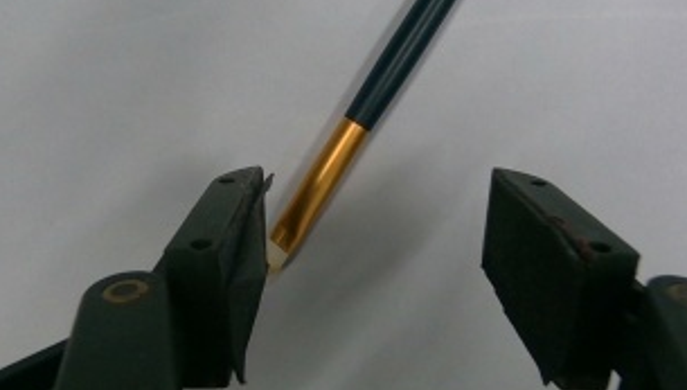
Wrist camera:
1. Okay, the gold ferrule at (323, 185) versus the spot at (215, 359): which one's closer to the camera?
the spot at (215, 359)
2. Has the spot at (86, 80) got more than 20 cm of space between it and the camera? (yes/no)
no
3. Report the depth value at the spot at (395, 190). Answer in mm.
roughly 125 mm
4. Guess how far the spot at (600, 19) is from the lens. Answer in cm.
roughly 12.0 cm
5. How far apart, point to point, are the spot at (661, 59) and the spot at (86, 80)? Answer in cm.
roughly 14.1 cm
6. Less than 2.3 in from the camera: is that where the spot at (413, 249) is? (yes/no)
no
